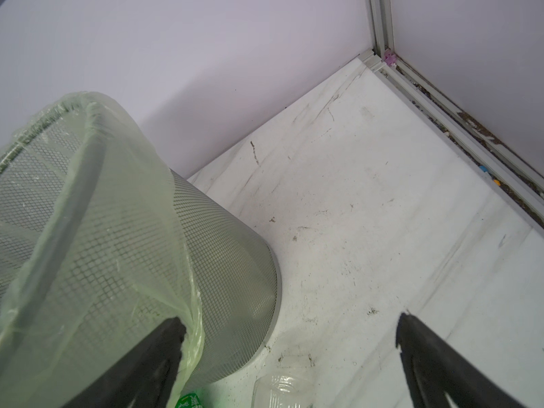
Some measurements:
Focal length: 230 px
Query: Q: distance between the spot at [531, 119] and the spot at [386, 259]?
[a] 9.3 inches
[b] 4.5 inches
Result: [a] 9.3 inches
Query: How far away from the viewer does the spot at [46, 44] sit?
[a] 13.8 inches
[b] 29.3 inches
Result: [a] 13.8 inches
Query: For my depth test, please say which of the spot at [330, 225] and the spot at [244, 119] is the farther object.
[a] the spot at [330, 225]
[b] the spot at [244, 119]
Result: [b] the spot at [244, 119]
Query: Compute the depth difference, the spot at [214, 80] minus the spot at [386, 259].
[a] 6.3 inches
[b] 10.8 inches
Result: [a] 6.3 inches
